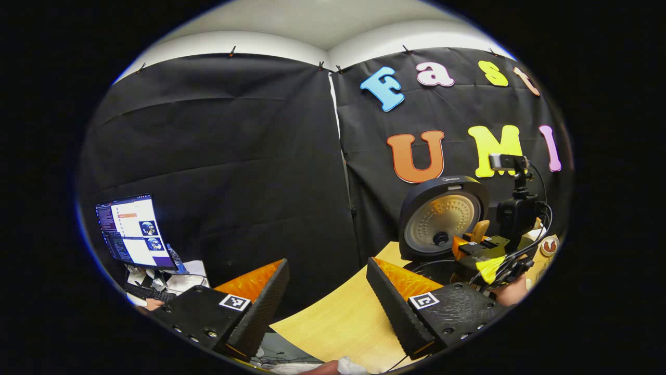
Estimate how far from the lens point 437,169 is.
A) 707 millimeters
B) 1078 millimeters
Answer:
A) 707 millimeters
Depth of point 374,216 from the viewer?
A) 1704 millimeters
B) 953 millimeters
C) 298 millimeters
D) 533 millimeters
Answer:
B) 953 millimeters
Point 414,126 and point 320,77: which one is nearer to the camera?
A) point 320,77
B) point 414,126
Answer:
B) point 414,126
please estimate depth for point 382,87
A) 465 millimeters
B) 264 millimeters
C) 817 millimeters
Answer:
C) 817 millimeters
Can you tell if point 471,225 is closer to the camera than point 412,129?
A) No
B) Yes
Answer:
B) Yes
